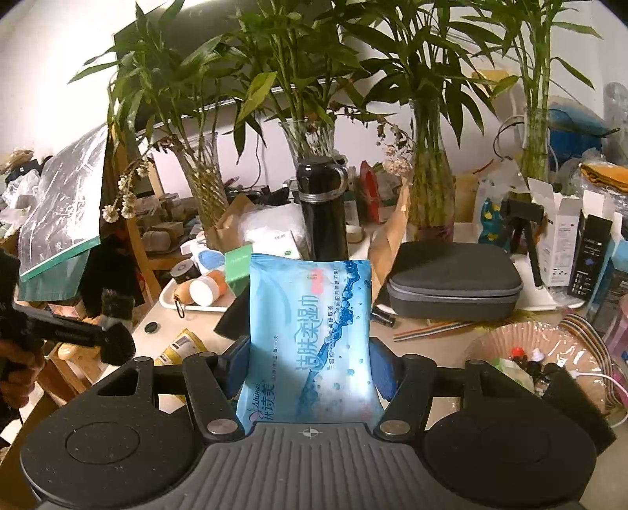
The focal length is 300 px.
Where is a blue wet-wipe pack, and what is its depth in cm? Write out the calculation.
Location: (310, 341)
Opposite edges: (250, 342), (368, 338)
Size in the image = √((368 − 250)² + (342 − 338)²) = 118 px
True size ≈ 5.4 cm
Depth = focal length × true size / size in the image = 300 × 5.4 / 118 = 13.7 cm
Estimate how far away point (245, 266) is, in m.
0.49
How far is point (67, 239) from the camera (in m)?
0.59
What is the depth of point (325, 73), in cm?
44.1
